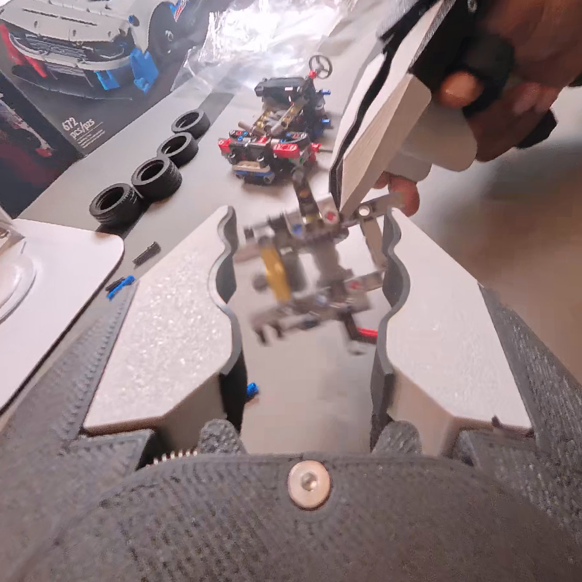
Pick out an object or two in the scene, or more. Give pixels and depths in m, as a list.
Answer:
- worktop (574,323): 0.167 m
- lego subassembly (312,281): 0.164 m

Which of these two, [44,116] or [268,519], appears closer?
[268,519]

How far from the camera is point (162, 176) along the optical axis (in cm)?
32.5

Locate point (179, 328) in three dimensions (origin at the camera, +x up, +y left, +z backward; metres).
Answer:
(-0.007, 0.025, -0.083)

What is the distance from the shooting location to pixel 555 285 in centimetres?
17.7

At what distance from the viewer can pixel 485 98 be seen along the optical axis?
0.153 meters

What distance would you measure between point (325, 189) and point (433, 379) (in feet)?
0.744

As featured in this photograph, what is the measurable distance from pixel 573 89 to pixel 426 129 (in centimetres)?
18.6

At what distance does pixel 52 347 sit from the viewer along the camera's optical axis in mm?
285

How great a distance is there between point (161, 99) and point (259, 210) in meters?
0.322

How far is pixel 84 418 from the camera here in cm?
6.8

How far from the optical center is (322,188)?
27.5 centimetres

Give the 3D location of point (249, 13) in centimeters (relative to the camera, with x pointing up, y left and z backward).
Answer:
(34.6, 5.1, -39.3)

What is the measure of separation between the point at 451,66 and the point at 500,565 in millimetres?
169

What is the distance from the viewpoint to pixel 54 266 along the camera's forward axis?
0.336 meters

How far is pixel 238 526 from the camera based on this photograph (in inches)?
2.03
